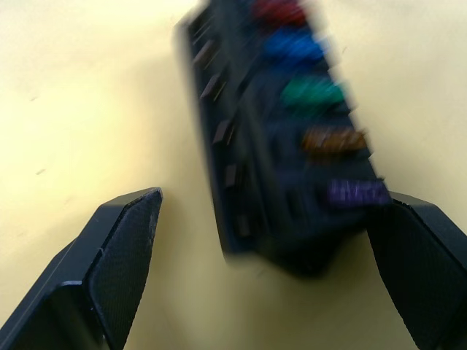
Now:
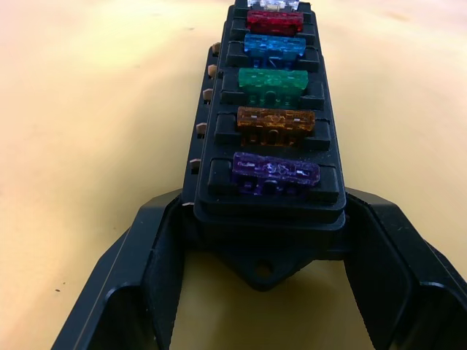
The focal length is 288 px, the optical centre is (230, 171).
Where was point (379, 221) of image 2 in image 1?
on the gripper
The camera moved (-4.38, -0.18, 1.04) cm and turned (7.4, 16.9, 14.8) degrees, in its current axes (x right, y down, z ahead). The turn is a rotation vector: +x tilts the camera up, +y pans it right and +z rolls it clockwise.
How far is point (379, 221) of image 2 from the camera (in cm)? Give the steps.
Match in image 1: it moves with the camera, so can't triangulate
Estimated depth ≈ 6.7 cm
